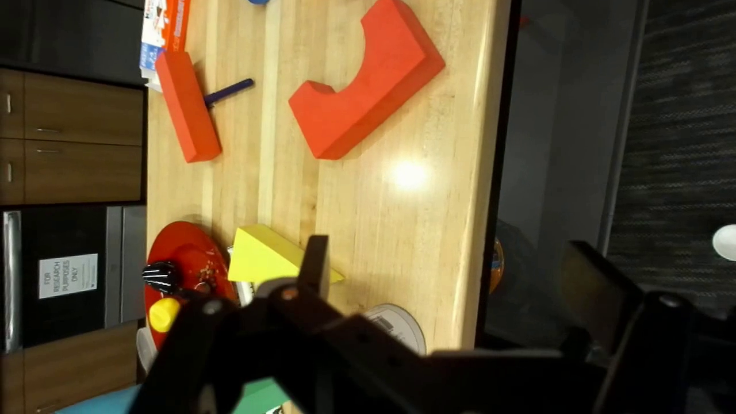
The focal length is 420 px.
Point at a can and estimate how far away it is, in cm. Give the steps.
Location: (400, 324)
Endpoints: (375, 306), (424, 341)
Apparent size = √((424 - 375)² + (341 - 306)²) = 60 px
Physical size ≈ 5.8 cm
Depth = focal length · physical size / apparent size = 420 · 5.8 / 60 = 40.6 cm
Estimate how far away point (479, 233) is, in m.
0.376
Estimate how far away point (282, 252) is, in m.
0.476
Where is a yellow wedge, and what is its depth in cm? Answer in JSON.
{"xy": [262, 259], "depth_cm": 48.9}
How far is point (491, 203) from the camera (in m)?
0.386
